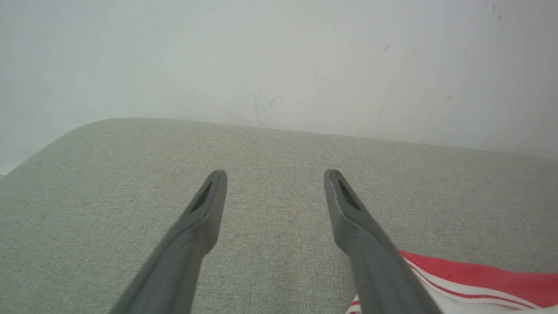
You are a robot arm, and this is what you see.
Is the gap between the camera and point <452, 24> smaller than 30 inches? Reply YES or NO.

YES

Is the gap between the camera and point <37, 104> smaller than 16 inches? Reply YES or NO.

NO

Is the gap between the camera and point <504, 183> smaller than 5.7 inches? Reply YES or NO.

NO

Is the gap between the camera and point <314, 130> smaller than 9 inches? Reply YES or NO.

NO

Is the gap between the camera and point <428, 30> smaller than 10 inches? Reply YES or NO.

NO

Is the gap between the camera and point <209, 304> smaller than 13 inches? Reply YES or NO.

YES

